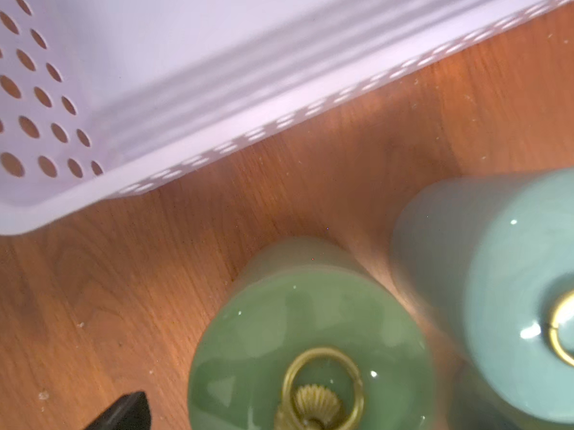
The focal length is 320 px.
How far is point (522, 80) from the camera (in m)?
0.18
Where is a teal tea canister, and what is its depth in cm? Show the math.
Location: (557, 264)
Opposite edges: (541, 172), (565, 422)
Apparent size = sqrt((565 - 541)^2 + (422 - 172)^2) = 251 px
True size: about 7.5 cm
Distance from the camera = focal length * true size / apparent size = 320 * 7.5 / 251 = 9.6 cm
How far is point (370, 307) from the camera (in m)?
0.10
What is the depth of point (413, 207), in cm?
17.1
